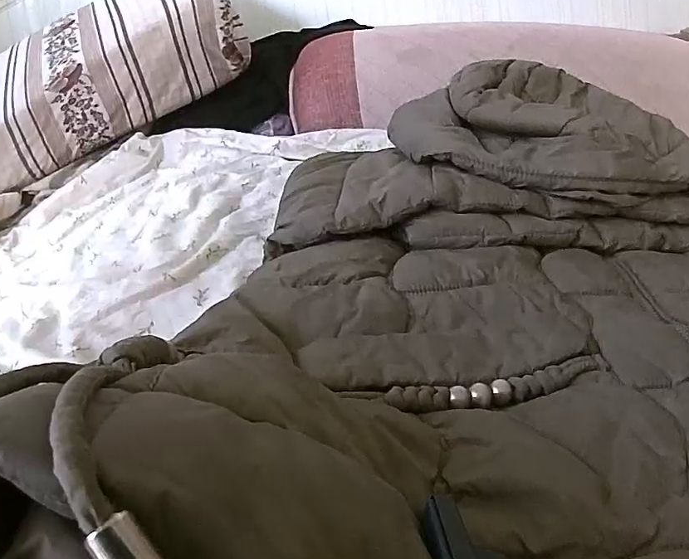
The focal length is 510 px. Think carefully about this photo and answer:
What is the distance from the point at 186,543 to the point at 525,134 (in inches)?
16.13

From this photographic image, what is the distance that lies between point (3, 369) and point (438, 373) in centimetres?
31.9

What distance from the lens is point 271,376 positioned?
111 millimetres

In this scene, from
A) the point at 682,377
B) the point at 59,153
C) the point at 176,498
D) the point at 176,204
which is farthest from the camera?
the point at 59,153

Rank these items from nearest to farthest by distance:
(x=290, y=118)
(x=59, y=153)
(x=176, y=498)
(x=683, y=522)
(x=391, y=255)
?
(x=176, y=498), (x=683, y=522), (x=391, y=255), (x=59, y=153), (x=290, y=118)

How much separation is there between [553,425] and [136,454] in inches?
6.38

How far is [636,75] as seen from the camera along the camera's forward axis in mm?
667

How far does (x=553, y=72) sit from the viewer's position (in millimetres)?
466

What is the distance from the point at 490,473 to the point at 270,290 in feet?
0.604

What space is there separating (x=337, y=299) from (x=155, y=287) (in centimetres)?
18.2

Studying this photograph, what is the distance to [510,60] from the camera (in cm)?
48.0

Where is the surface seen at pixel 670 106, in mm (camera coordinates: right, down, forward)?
(501, -300, 661)

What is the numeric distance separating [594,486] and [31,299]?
19.08 inches

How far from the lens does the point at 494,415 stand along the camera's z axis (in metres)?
0.184

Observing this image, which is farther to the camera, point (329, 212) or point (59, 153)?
point (59, 153)

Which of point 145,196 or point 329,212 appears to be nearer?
point 329,212

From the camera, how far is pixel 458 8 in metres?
0.897

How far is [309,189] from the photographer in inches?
16.01

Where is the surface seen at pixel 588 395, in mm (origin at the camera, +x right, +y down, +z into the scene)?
(100, 44, 190)

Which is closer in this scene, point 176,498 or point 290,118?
point 176,498

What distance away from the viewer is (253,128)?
79.5 centimetres

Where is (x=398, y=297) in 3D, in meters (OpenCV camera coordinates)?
(0.030, 0.010, 0.284)

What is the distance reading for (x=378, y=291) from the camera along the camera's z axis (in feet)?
0.945
